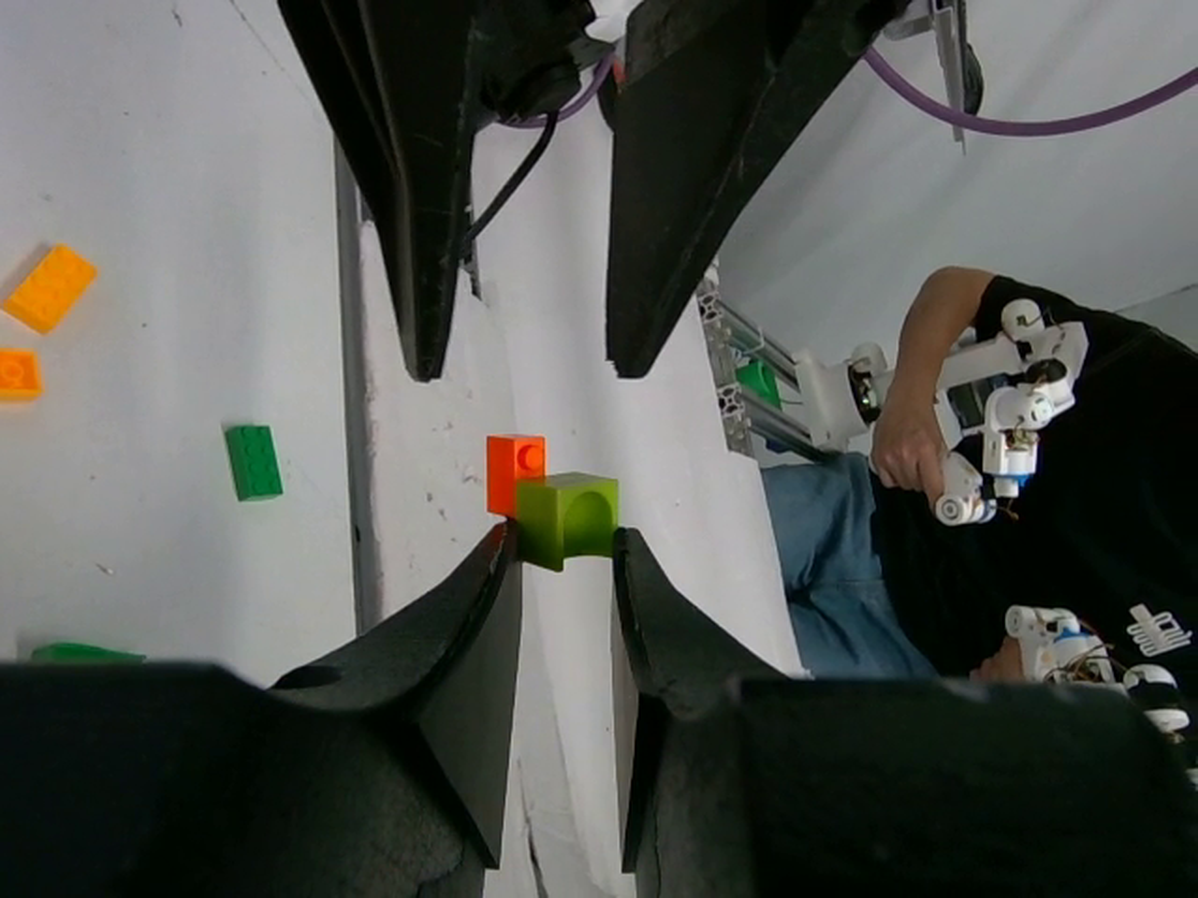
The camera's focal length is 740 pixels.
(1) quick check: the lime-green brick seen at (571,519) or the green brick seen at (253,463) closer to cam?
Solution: The lime-green brick.
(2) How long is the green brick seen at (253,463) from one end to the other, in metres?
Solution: 0.033 m.
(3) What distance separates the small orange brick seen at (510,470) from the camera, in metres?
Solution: 0.142 m.
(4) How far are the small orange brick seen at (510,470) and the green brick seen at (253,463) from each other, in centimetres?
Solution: 21.3 cm.
